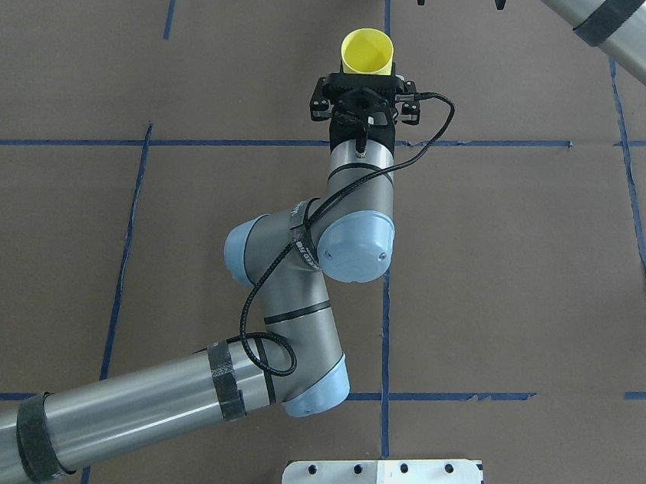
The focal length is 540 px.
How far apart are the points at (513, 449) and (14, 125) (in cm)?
94.4
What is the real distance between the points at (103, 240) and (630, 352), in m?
0.813
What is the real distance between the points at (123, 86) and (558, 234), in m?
0.779
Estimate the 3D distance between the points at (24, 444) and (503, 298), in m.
0.596
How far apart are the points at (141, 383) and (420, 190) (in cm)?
48.9
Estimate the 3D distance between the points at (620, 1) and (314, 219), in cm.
34.1
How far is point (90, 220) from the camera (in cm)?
84.7
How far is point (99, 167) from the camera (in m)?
0.882
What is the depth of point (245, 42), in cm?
96.9
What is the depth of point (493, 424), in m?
0.743
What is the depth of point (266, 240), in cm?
57.8
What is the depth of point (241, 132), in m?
0.900
